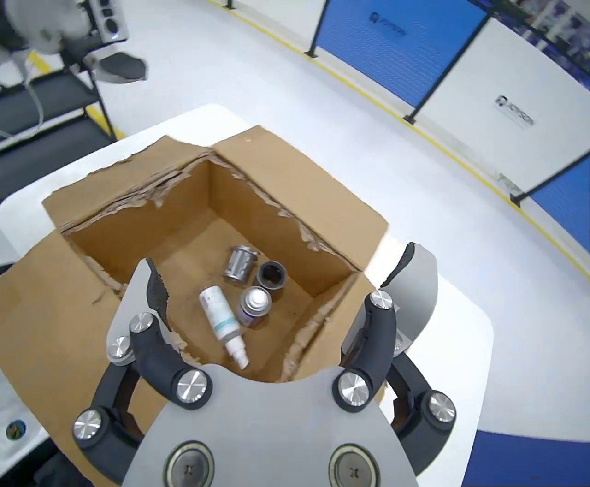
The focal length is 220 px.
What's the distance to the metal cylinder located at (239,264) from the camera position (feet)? 1.3 ft.
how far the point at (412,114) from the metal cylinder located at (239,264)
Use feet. 9.4 ft.
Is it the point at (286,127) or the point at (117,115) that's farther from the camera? The point at (286,127).
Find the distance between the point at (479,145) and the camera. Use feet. 7.0 ft.
